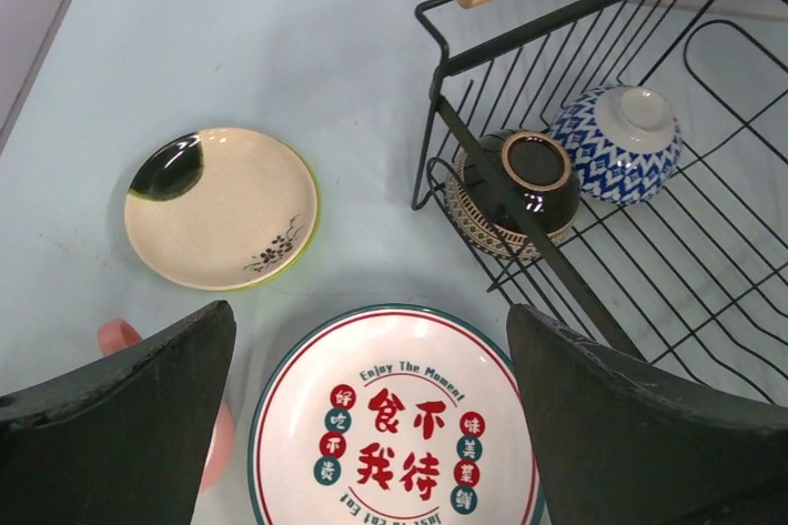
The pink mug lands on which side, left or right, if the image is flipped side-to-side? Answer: Right.
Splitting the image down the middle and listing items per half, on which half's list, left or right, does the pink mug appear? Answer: Left.
